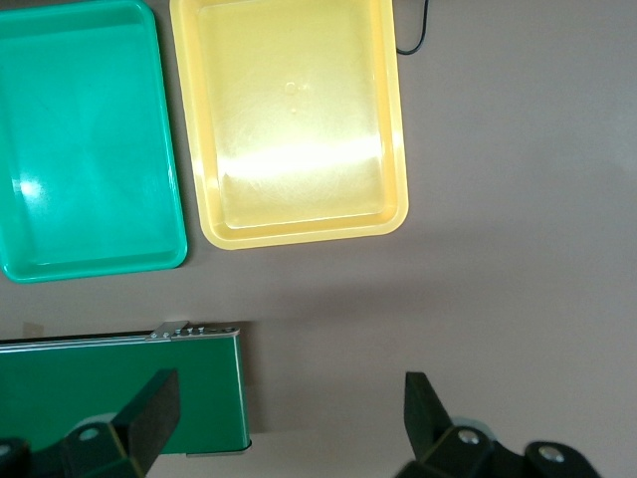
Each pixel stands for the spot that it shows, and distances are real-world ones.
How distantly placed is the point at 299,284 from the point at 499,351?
0.294m

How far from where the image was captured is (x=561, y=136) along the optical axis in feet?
1.629

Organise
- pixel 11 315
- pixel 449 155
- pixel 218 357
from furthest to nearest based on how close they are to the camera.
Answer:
pixel 11 315
pixel 449 155
pixel 218 357

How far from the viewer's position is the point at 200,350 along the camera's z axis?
46.9 cm

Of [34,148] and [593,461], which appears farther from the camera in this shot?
[593,461]

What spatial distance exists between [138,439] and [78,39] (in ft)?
1.825

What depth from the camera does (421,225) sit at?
1.685 feet

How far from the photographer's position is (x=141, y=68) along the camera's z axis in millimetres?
494

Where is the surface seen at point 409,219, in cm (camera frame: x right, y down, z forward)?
(11.8, -2.8, 51.3)

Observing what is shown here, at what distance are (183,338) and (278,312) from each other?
0.128 m

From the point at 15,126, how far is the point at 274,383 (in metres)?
0.492

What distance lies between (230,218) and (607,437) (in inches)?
24.27

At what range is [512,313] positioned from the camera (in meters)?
0.527

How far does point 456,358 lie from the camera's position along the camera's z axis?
536 mm

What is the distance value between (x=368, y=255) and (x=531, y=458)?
0.426 meters

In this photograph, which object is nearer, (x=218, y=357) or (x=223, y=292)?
(x=218, y=357)

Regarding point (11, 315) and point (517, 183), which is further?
point (11, 315)

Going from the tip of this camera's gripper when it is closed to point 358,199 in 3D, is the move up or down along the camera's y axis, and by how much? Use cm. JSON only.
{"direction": "up", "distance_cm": 11.4}

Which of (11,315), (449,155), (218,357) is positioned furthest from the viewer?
(11,315)

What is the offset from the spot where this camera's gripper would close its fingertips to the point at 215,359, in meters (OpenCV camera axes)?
(-0.119, 0.087, 0.308)

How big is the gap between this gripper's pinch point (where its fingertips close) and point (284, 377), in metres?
0.405

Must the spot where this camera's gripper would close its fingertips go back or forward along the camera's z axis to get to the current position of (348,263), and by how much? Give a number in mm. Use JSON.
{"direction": "forward", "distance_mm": 358}

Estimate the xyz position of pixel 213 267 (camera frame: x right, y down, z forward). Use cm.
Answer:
(-14.7, 3.6, 52.6)

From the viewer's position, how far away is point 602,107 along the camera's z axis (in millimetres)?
491

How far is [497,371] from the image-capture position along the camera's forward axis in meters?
0.537

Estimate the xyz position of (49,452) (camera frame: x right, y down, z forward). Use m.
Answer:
(-0.075, 0.058, 0.105)

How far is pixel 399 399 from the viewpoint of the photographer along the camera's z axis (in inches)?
21.45
